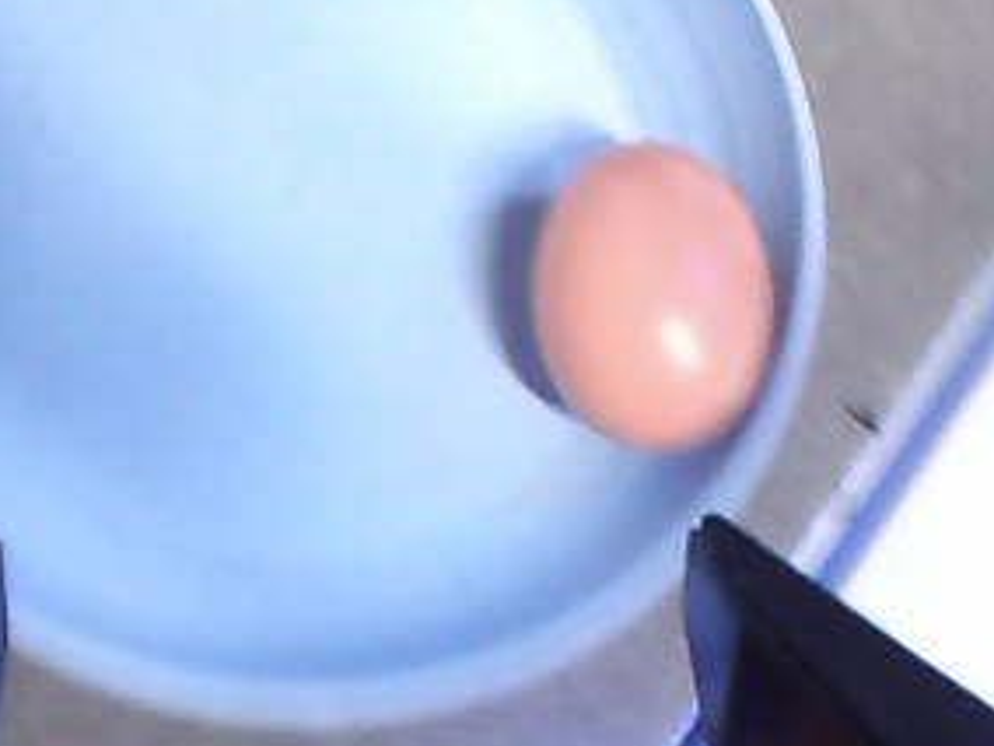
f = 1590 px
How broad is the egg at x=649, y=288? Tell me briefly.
About 5.0 centimeters across.

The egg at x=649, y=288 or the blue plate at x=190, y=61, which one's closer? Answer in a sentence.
Pretty sure it's the egg.

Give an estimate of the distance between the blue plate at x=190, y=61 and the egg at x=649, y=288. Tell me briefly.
12.2 centimeters

